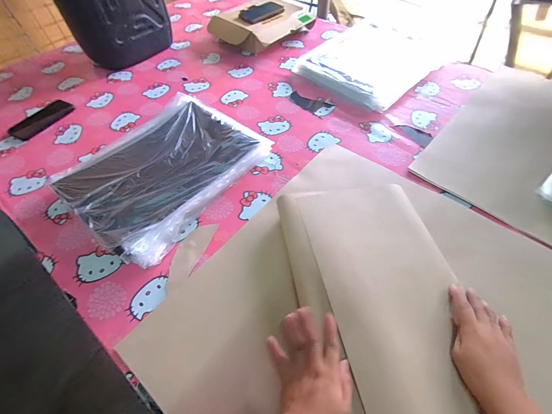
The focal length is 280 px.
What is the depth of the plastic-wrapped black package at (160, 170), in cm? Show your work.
Edges: (96, 238), (223, 113)
Physical size ≈ 40.7 cm
Size in pixels = √((223 - 96)² + (238 - 113)²) = 178 px
Distance = focal length · physical size / size in pixels = 280 · 40.7 / 178 = 64.0 cm
